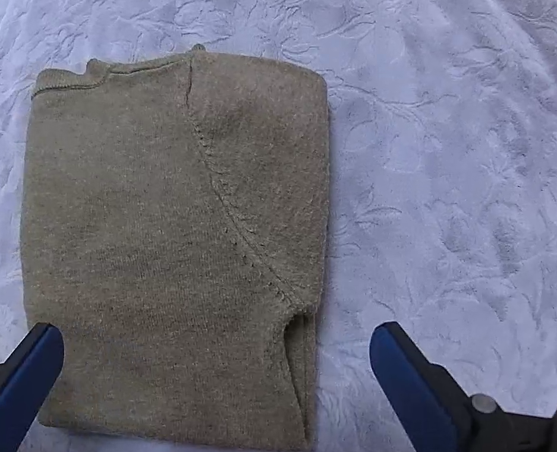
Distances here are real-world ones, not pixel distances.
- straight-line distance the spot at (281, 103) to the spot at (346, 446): 22.9 cm.
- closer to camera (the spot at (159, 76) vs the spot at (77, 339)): The spot at (77, 339).
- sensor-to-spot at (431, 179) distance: 24.0 cm.
